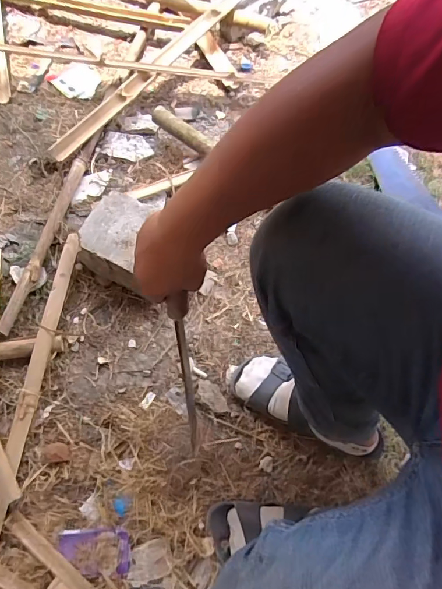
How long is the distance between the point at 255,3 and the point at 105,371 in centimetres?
107.8

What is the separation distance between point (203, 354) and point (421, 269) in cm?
44.0

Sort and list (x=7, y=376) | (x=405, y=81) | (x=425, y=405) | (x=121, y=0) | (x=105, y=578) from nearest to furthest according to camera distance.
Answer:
1. (x=405, y=81)
2. (x=425, y=405)
3. (x=105, y=578)
4. (x=7, y=376)
5. (x=121, y=0)

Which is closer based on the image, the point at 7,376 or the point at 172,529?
the point at 172,529

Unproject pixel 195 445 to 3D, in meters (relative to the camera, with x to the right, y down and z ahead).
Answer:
(-0.051, 0.267, 0.687)

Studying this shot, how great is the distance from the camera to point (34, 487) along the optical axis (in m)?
0.623

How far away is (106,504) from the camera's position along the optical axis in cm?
63.1

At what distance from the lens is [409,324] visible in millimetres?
409

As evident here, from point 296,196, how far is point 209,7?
3.217 ft

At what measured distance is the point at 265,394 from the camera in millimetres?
708

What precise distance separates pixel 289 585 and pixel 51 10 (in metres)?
1.403

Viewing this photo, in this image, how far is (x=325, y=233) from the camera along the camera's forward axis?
0.404m

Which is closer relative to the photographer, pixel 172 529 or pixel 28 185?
pixel 172 529

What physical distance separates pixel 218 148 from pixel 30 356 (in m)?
0.556

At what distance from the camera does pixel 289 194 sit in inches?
15.33

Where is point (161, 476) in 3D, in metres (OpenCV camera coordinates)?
(-0.108, 0.315, 0.663)

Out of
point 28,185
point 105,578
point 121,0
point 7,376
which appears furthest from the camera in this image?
point 121,0

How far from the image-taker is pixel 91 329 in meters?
0.741

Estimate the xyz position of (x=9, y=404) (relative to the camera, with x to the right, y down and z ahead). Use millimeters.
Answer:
(-389, 202, 670)

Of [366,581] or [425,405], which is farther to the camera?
[425,405]

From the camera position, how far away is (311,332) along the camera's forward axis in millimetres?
440

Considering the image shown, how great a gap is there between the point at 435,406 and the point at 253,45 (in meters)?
1.086

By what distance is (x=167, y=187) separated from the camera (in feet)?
2.792
